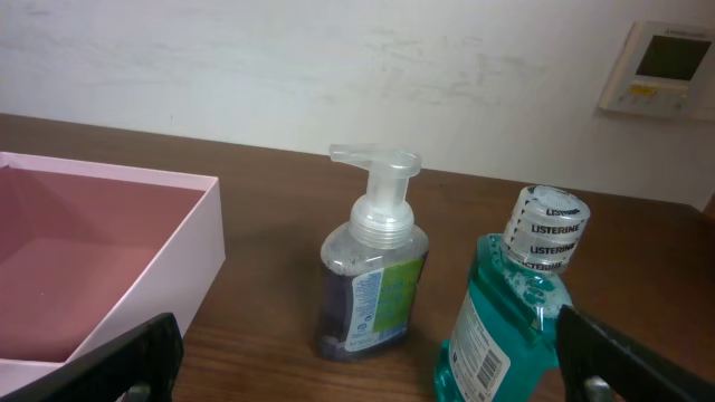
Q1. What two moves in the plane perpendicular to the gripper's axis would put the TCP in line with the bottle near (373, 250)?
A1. Right by 0.012 m / down by 0.055 m.

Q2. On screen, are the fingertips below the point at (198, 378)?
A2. No.

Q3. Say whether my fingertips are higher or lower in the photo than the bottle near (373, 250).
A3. Lower.

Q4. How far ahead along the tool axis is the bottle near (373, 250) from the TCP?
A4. 0.126 m.

